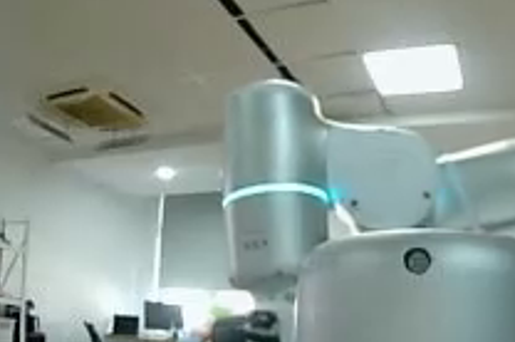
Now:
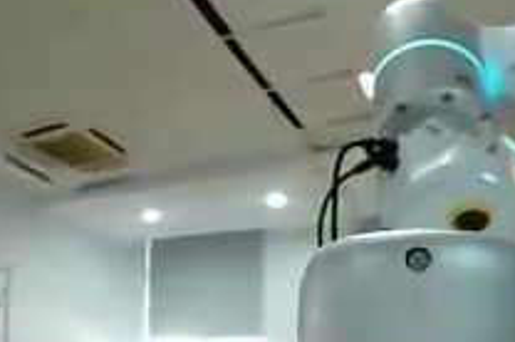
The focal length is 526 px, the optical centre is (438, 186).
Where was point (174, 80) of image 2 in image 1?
[190, 53]
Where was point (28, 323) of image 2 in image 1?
[43, 272]
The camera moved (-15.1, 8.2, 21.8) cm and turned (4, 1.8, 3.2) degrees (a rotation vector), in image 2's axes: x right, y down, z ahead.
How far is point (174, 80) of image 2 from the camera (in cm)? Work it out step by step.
In image 1: (190, 53)
Lens distortion: too large to triangulate
Depth: about 286.8 cm
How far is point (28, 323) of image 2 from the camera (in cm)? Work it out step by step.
In image 1: (43, 272)
Lens distortion: too large to triangulate
Depth: about 358.8 cm
